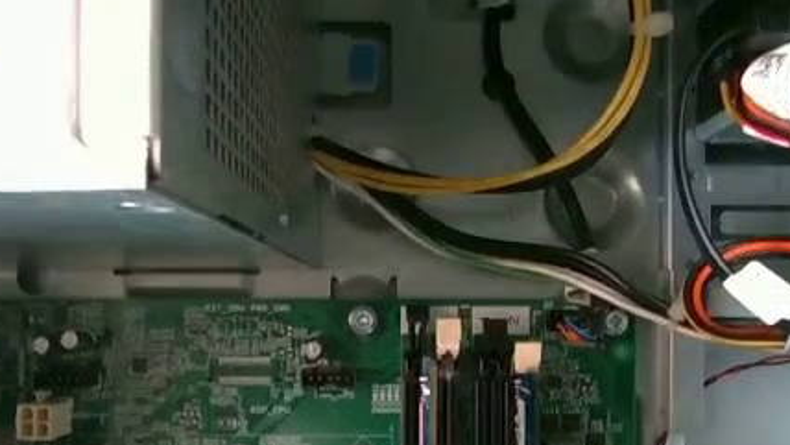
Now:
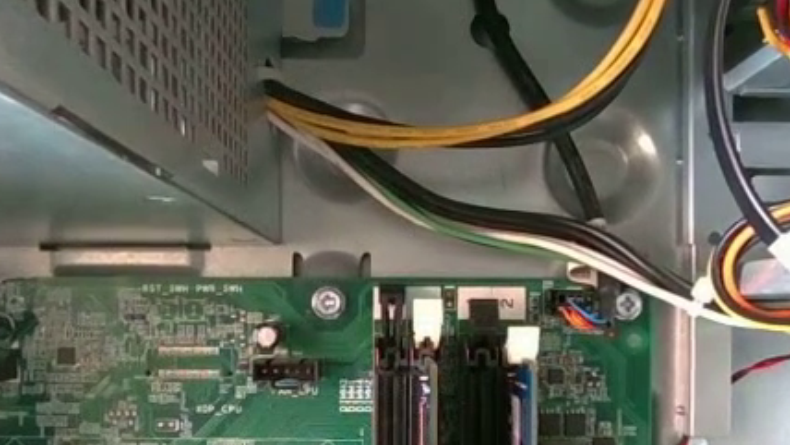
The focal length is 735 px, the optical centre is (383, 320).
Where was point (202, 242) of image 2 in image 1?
[253, 268]
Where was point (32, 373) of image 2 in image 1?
[111, 380]
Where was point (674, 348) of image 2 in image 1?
[656, 356]
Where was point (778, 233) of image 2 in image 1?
[728, 273]
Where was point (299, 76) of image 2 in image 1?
[337, 127]
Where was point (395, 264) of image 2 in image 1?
[418, 285]
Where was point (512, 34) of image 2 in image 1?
[517, 89]
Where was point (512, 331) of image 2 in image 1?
[518, 346]
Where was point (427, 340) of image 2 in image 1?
[447, 353]
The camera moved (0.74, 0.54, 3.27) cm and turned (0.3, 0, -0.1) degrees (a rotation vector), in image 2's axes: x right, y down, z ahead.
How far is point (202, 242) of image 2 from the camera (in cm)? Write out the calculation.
Same point in image 1: (253, 268)
Lens distortion: small
Without the rotation = (253, 268) rotated by (-0.3, 0, 0.1) degrees = (253, 272)
Shift in x = 253 − 202 = 51 px
Pixels from centre = 253 − 383 = -130 px
Depth = (focal length × move right − pixels from centre × move ahead) / shift = (735 × 0.74 − (-130) × 3.27) / 51 = (543.9 − (-425.1)) / 51 = 969 / 51 = 19.0 cm
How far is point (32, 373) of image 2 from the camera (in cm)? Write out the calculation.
Same point in image 1: (111, 380)
Lens distortion: small
Without the rotation = (111, 380) rotated by (-0.3, 0, 0.1) degrees = (111, 383)
Shift in x = 111 − 32 = 79 px
Pixels from centre = 111 − 383 = -272 px
Depth = (focal length × move right − pixels from centre × move ahead) / shift = (735 × 0.74 − (-272) × 3.27) / 79 = (543.9 − (-889.44)) / 79 = 1433.34 / 79 = 18.1 cm
